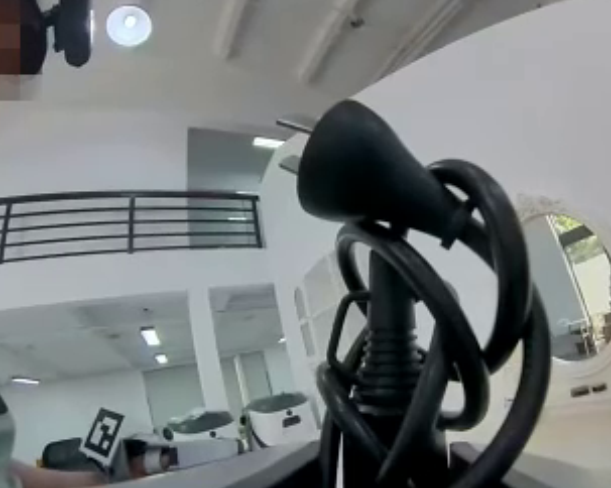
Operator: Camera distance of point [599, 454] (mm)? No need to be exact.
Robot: 491 mm
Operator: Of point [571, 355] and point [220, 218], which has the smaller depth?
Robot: point [571, 355]
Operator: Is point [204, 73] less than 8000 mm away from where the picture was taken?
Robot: yes
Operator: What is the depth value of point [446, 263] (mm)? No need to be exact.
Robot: 1338 mm
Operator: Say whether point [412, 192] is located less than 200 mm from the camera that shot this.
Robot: yes
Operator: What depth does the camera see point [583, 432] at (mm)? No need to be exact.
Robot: 585 mm
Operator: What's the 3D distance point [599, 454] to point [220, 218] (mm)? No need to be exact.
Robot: 4104 mm
